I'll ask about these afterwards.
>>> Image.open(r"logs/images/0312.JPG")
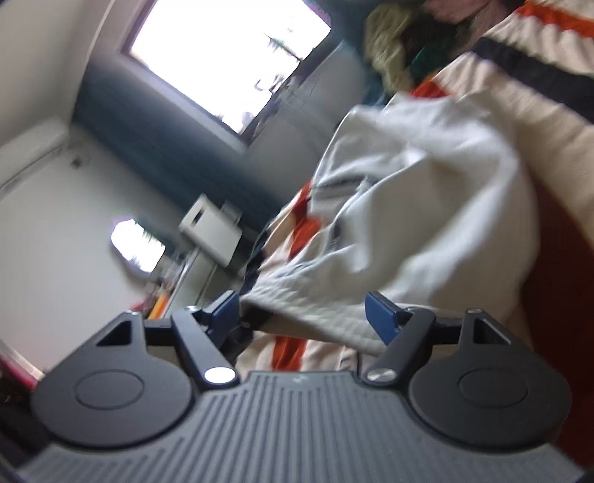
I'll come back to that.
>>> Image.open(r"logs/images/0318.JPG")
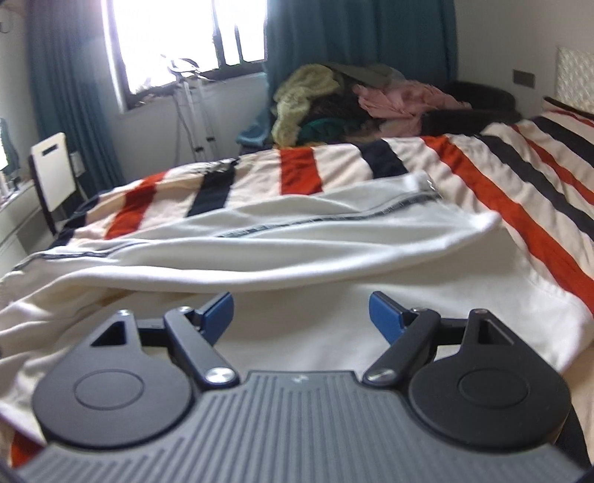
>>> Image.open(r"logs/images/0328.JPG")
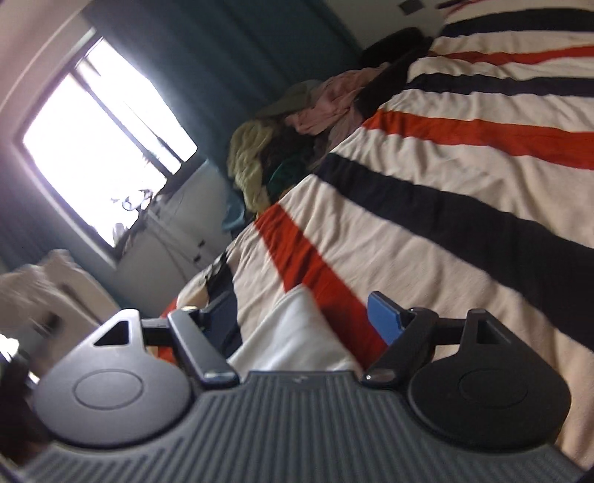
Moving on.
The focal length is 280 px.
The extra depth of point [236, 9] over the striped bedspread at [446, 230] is 108 cm.
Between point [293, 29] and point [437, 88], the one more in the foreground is point [437, 88].
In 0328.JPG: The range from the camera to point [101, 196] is 168 cm.
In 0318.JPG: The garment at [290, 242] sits 37 cm from the camera.
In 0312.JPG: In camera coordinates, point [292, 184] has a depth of 224 cm.
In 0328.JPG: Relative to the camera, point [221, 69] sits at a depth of 152 cm.
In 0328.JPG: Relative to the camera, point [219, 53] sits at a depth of 147 cm.
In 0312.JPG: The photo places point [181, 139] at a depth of 186 cm.
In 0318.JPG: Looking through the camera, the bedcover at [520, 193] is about 47 cm away.
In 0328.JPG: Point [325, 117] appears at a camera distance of 132 cm.
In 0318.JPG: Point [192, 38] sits 147 cm from the camera.
